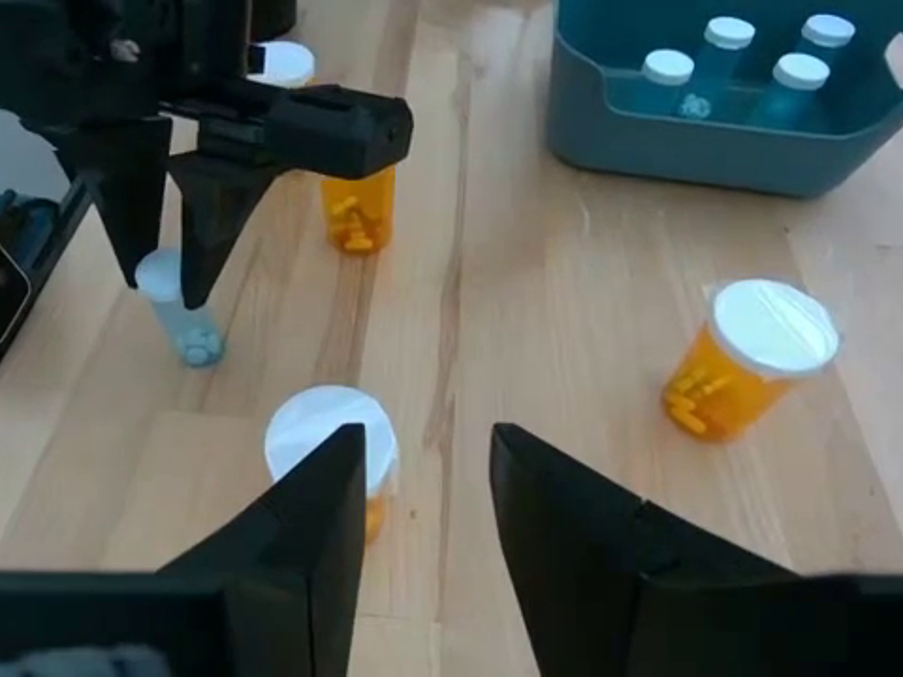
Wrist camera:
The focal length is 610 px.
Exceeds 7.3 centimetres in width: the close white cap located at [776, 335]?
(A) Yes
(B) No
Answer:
(B)
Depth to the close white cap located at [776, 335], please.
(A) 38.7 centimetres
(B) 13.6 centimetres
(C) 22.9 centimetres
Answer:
(C)
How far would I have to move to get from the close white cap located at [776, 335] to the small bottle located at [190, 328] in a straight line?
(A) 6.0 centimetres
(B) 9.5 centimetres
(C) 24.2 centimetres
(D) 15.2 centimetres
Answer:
(C)
